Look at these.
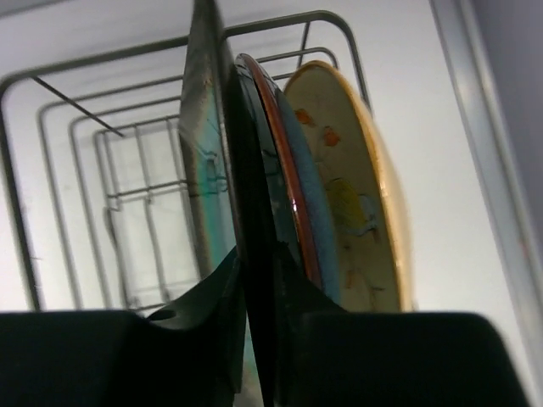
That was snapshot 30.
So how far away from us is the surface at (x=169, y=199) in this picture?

330 millimetres

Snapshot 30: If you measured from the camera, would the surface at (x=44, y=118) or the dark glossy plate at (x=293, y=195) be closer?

The dark glossy plate at (x=293, y=195)

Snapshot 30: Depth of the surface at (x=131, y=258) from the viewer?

331 millimetres

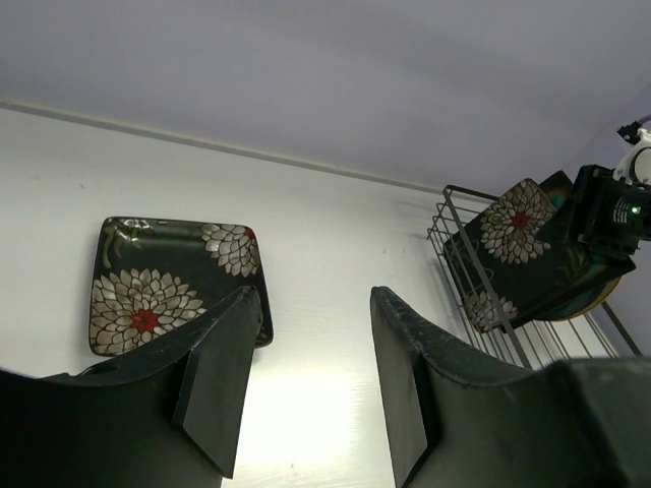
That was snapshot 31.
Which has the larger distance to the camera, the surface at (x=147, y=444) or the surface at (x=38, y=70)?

The surface at (x=38, y=70)

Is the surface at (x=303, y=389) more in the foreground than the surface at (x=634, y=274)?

Yes

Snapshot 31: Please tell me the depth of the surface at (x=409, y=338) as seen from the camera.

92 millimetres

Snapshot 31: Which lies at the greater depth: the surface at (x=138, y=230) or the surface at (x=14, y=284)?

The surface at (x=138, y=230)

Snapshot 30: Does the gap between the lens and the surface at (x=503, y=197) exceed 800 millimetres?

No

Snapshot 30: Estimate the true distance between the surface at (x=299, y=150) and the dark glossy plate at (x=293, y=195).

20 millimetres

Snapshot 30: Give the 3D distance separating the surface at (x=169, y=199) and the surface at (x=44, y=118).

151 millimetres

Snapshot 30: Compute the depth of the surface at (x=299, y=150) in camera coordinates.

133 millimetres

